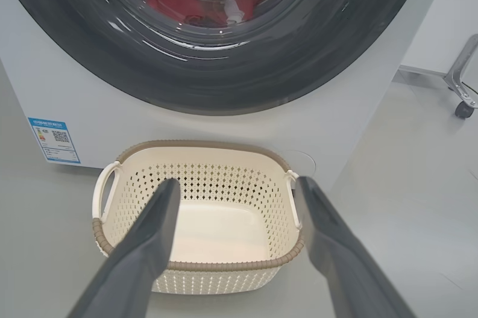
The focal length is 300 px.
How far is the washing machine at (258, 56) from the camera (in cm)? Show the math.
True size: about 55.8 cm
Endpoints: (0, 56), (402, 56)
Size in pixels = 402 - 0 = 402 px
Distance from the camera = focal length * true size / size in pixels = 300 * 55.8 / 402 = 41.6 cm
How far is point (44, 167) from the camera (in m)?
0.591
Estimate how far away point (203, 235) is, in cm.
53.0
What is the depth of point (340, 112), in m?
0.459
